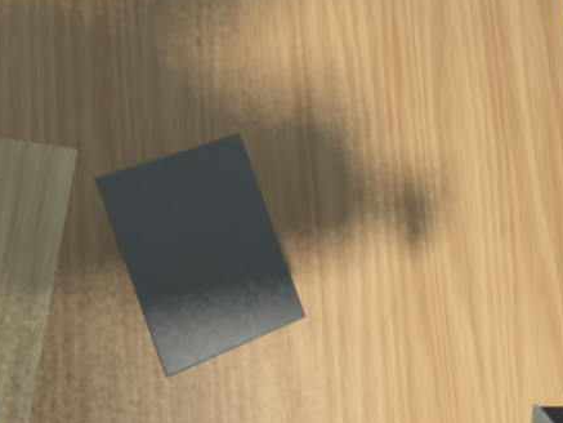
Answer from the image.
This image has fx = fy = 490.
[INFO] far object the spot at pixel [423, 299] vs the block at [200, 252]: the spot at pixel [423, 299]
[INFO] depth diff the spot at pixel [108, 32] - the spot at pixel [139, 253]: 28 millimeters
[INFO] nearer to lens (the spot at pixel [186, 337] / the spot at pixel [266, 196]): the spot at pixel [186, 337]
